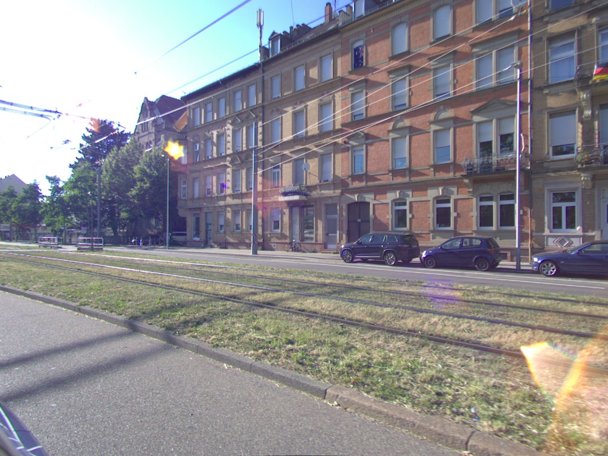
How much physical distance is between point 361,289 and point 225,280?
13.6 feet

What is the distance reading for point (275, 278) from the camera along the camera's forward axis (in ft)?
38.5

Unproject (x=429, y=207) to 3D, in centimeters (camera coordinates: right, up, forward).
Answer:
(753, 118, 2277)

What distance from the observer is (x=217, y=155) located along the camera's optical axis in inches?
1485

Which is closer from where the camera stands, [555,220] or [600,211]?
[600,211]

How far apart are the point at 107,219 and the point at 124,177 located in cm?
1572

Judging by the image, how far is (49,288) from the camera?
953 centimetres

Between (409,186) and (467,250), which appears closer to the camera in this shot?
(467,250)

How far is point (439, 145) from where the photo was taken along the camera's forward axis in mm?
22628

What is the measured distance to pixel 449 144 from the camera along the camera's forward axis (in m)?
22.2

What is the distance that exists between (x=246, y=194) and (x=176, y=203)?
14814mm

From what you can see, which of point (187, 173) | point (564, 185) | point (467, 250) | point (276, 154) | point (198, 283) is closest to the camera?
point (198, 283)

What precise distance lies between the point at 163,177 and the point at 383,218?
29.2 meters

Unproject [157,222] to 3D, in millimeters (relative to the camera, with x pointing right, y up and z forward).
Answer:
(-21787, 864, 56450)

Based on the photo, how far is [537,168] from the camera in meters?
19.0

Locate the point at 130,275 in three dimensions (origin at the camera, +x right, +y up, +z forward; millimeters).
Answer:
(-5771, -1534, 12592)

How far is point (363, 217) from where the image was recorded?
26.2m

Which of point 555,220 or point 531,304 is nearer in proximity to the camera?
point 531,304

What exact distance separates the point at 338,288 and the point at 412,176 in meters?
16.0

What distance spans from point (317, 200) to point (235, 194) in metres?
10.3

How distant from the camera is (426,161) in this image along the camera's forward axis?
23.0m

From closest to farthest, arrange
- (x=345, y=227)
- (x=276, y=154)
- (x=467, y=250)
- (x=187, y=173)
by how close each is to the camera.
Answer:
(x=467, y=250) < (x=345, y=227) < (x=276, y=154) < (x=187, y=173)

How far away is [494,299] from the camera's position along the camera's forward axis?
7.95m
